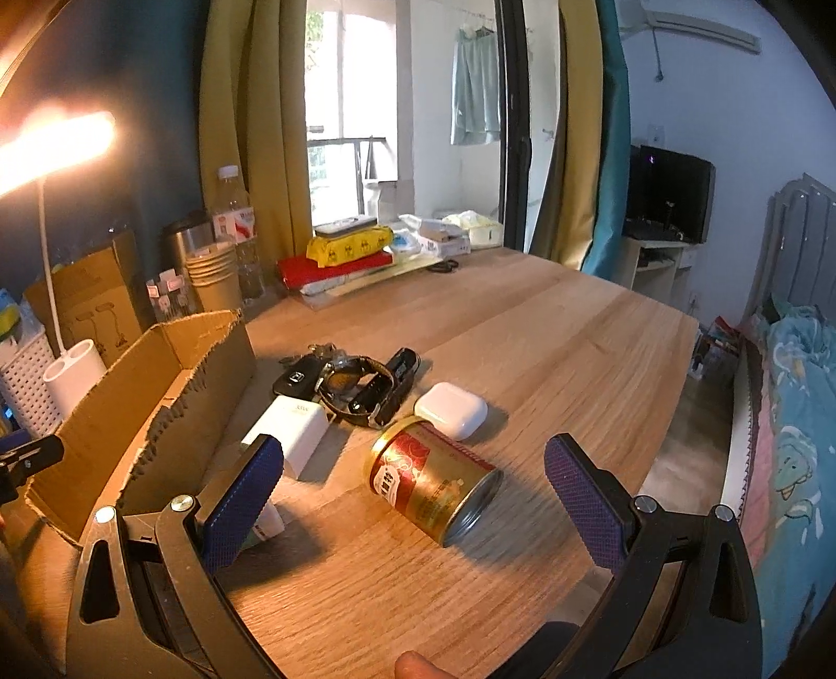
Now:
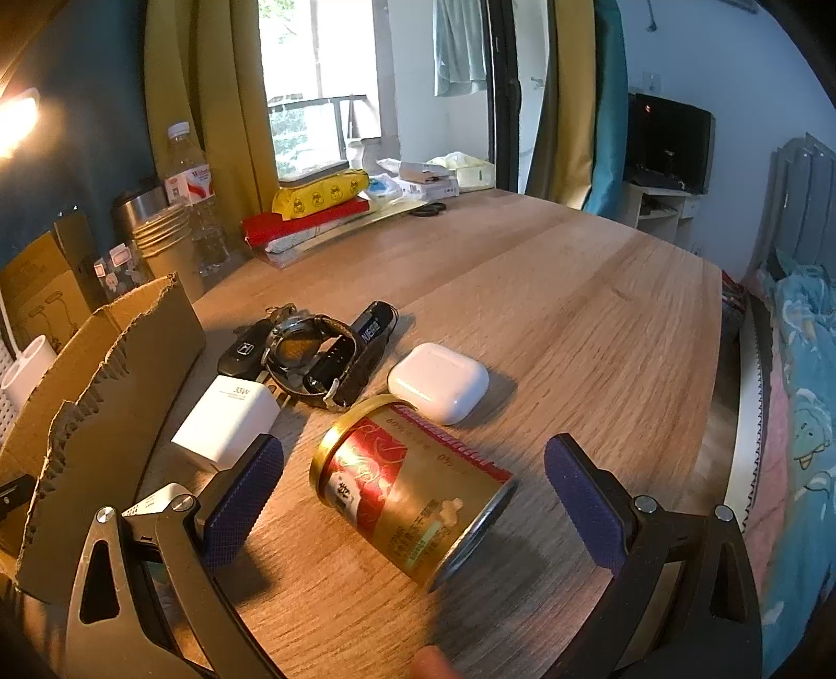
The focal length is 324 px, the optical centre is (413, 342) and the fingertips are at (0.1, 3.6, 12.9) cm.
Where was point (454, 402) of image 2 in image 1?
[462, 425]
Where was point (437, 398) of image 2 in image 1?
[450, 421]
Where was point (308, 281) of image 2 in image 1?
[340, 324]
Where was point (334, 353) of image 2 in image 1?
[373, 385]
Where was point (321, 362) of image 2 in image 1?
[363, 391]
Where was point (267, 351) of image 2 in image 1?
[320, 380]
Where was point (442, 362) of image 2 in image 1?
[454, 396]
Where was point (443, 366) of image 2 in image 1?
[455, 399]
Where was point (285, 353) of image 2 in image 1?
[331, 383]
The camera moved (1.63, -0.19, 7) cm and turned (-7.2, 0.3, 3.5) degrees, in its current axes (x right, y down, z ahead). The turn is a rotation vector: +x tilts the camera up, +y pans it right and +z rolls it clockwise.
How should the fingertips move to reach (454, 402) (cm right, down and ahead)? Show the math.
Same point in image 1: (462, 425)
Lens distortion: too large to triangulate
Depth ≈ 16.2 cm
Right of the camera = (x - centre x) · depth / focal length = (454 - 413) · 16.2 / 324 = 2.0 cm
Down from the camera = (y - centre y) · depth / focal length = (402 - 342) · 16.2 / 324 = 3.0 cm
From the fingertips = (right, down, depth) - fingertips = (2.0, 3.0, 16.2) - (0.1, 3.6, 12.9) = (1.9, -0.6, 3.3) cm
Between the fingers? no
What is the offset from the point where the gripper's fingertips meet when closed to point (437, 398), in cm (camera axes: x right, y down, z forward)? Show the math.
Same point in image 1: (450, 421)
Lens distortion: too large to triangulate
Depth ≈ 16.4 cm
Right of the camera = (x - centre x) · depth / focal length = (437 - 413) · 16.4 / 324 = 1.2 cm
Down from the camera = (y - centre y) · depth / focal length = (398 - 342) · 16.4 / 324 = 2.8 cm
From the fingertips = (right, down, depth) - fingertips = (1.2, 2.8, 16.4) - (0.1, 3.6, 12.9) = (1.1, -0.8, 3.5) cm
Between the fingers? no
